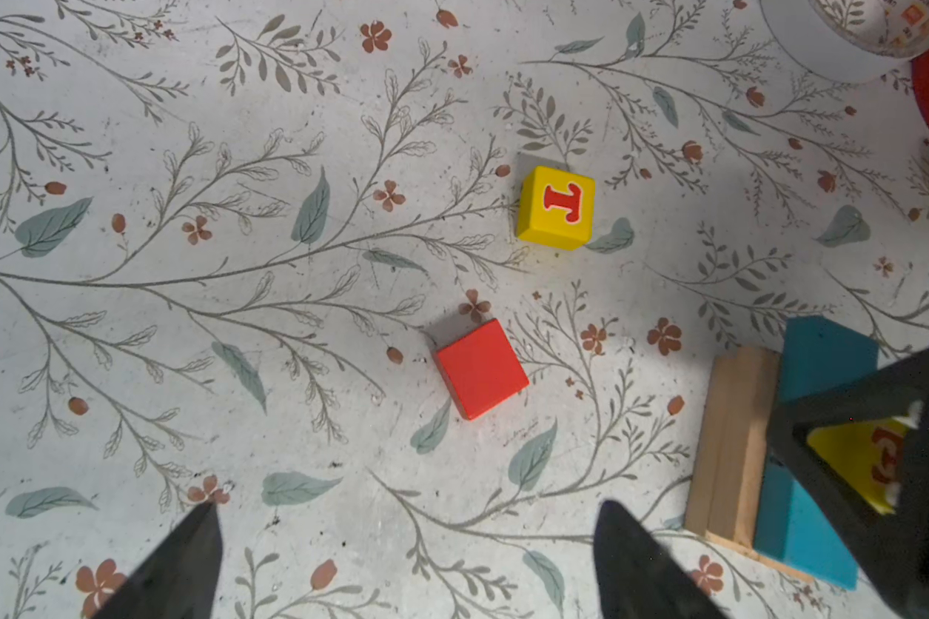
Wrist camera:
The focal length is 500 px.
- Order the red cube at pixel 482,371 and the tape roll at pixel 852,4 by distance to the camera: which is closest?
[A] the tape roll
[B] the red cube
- [B] the red cube
